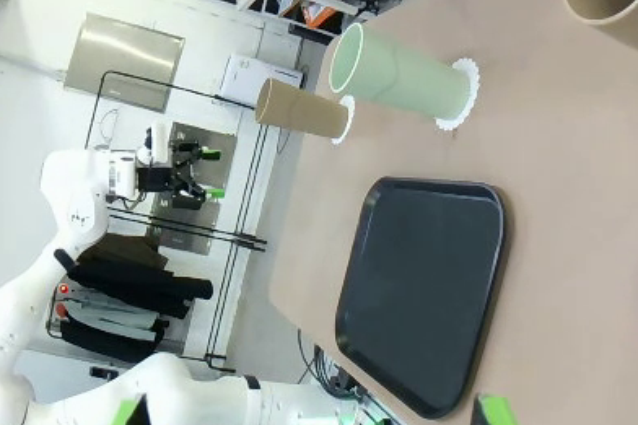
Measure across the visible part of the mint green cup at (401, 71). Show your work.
Physical size ≈ 7.3 cm
Opposite edges: (393, 106), (407, 47)
Size in pixels = √((407 − 393)² + (106 − 47)²) = 61 px
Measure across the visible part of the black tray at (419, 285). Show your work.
Physical size ≈ 26.5 cm
Opposite edges: (393, 392), (445, 182)
Size in pixels = √((445 − 393)² + (392 − 182)²) = 216 px
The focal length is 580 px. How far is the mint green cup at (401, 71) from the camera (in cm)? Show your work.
Depth = focal length × physical size ÷ size in pixels = 580 × 7.3 ÷ 61 = 69.4 cm
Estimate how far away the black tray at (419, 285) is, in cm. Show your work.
Depth = focal length × physical size ÷ size in pixels = 580 × 26.5 ÷ 216 = 71.2 cm
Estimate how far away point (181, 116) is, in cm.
449.3
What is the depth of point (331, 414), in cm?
110.3
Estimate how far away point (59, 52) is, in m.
4.205
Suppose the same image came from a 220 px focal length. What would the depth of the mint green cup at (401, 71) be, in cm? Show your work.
Depth = focal length × physical size ÷ size in pixels = 220 × 7.3 ÷ 61 = 26.3 cm
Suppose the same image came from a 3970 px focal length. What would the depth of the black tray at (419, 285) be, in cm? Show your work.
Depth = focal length × physical size ÷ size in pixels = 3970 × 26.5 ÷ 216 = 487.1 cm
